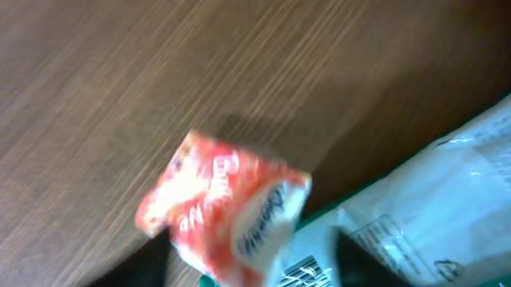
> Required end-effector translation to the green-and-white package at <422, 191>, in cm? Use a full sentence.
Along the gripper's own axes, the green-and-white package at <422, 191> is offset from the fingertips by 7.6 cm right, 0.4 cm up and 2.4 cm forward.
